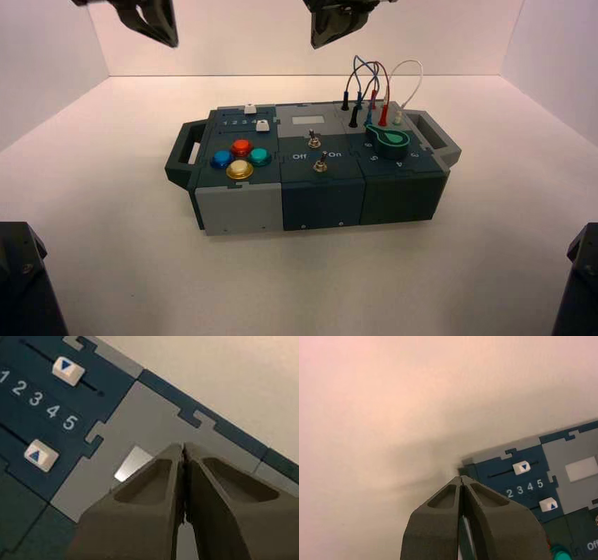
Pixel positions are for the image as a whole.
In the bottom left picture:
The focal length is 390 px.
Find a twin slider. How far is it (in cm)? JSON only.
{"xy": [42, 457], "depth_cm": 24.2}
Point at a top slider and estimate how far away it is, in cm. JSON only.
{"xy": [69, 371], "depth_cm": 25.5}
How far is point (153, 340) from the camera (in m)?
0.366
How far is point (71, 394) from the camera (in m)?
0.266
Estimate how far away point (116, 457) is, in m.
0.255
